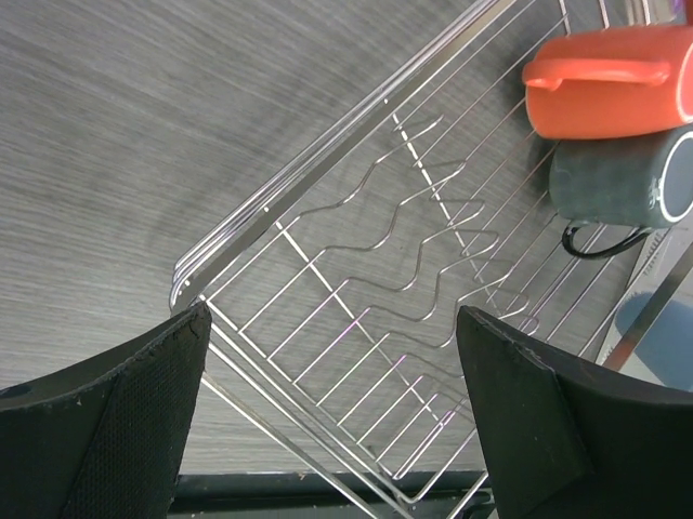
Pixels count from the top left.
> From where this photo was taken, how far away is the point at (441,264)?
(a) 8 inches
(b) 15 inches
(b)
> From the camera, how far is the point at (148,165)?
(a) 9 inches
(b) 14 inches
(a)
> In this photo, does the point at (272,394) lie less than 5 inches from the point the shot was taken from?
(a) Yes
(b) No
(b)
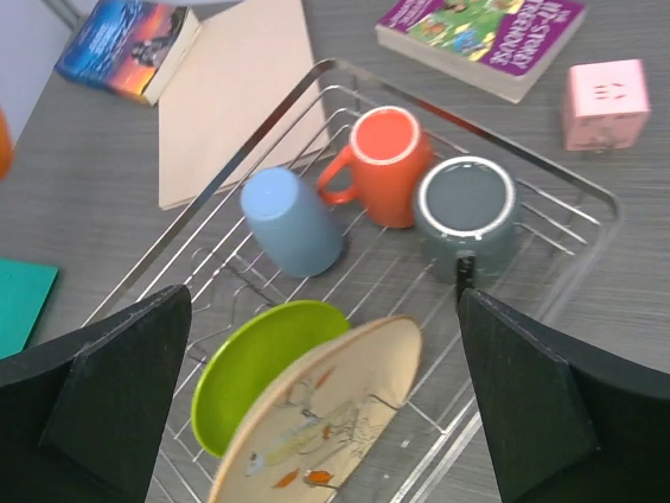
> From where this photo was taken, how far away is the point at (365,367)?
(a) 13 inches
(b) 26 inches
(a)
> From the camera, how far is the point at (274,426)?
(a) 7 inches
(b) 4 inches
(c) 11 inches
(c)
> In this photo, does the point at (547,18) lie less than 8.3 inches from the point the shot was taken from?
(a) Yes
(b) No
(b)
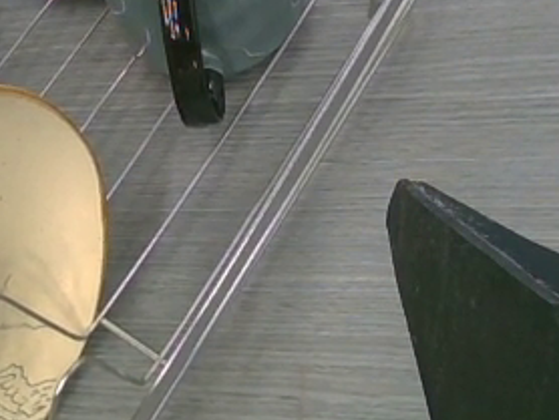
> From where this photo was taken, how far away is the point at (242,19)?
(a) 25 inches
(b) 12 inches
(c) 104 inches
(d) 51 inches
(b)
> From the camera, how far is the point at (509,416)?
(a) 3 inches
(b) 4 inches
(b)
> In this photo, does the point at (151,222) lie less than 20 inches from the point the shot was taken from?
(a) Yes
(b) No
(a)
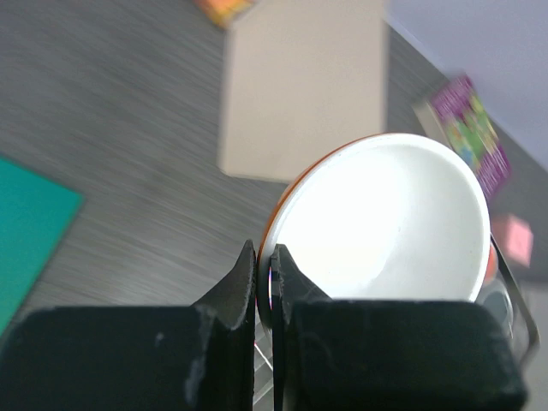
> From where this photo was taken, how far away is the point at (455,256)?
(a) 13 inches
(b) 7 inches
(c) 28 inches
(b)
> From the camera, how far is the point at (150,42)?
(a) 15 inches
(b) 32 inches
(a)
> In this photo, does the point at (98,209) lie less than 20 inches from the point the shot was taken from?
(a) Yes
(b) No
(a)
